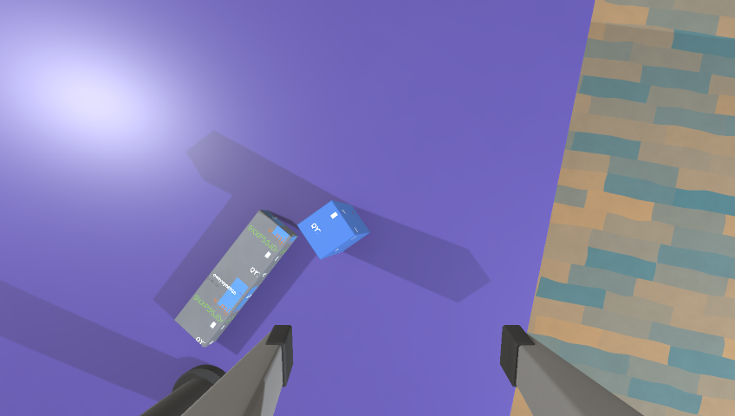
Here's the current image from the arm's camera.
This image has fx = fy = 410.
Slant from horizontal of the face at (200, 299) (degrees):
0 deg
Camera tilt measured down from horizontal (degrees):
82 deg
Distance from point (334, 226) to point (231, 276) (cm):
19.9 centimeters
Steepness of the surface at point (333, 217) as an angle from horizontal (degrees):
0 deg
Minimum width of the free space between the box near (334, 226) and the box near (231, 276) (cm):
4.0 centimeters
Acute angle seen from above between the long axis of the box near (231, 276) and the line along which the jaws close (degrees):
51 deg
